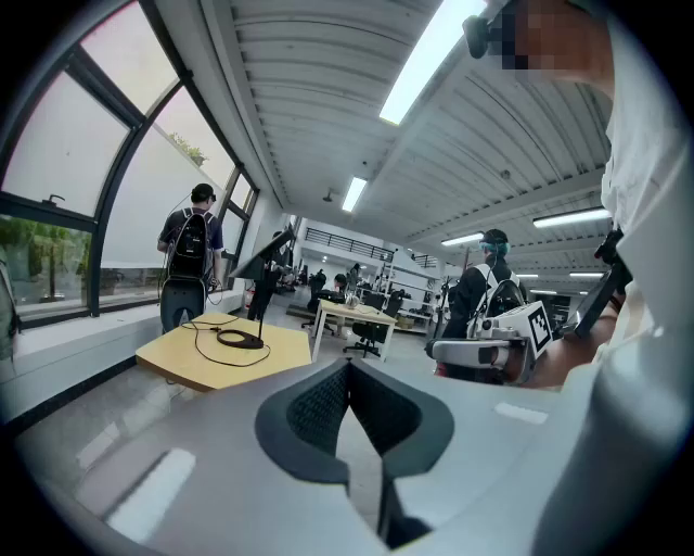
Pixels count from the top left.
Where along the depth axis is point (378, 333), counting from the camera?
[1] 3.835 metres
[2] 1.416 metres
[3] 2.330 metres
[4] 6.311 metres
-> [3]
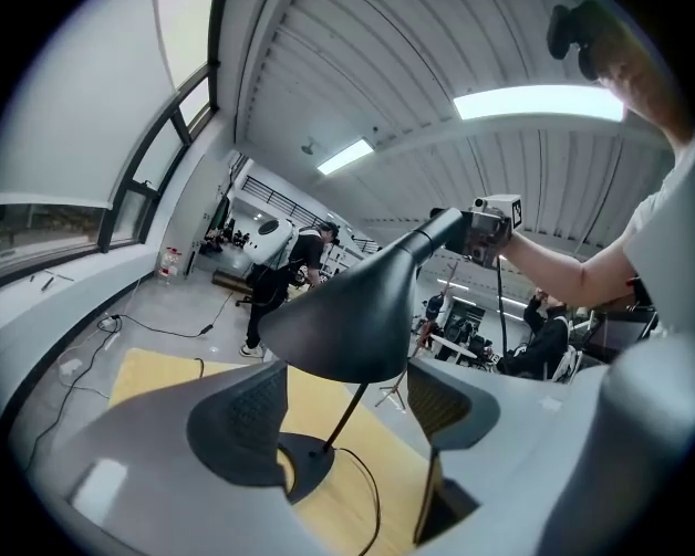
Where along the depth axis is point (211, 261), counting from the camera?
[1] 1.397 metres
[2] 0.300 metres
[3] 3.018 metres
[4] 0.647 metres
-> [3]
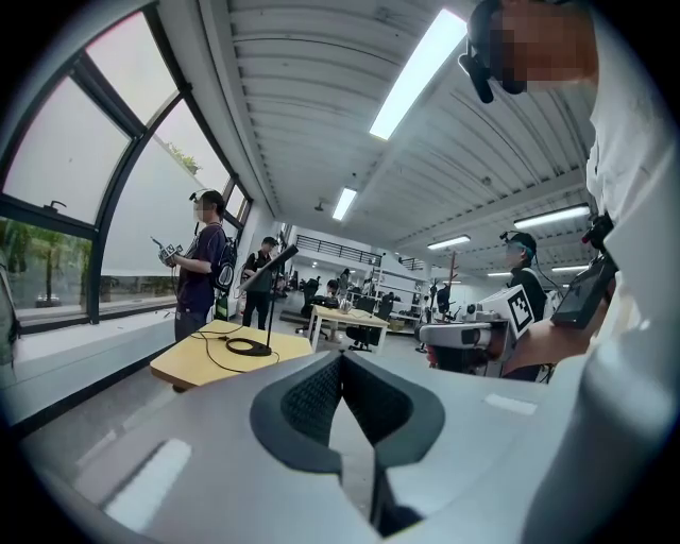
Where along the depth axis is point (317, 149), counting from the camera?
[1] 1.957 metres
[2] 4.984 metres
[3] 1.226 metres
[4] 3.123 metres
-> [1]
